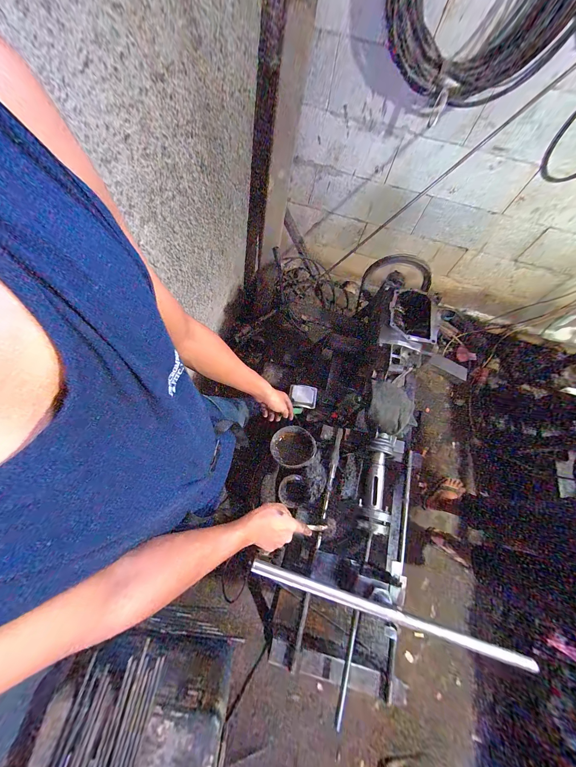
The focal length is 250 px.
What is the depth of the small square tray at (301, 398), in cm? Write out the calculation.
Opposite edges: (288, 395), (317, 395)
Actual size ≈ 9.1 cm
Size in the image = 317 - 288 = 29 px
Depth = focal length * actual size / size in the image = 250 * 9.1 / 29 = 78.4 cm
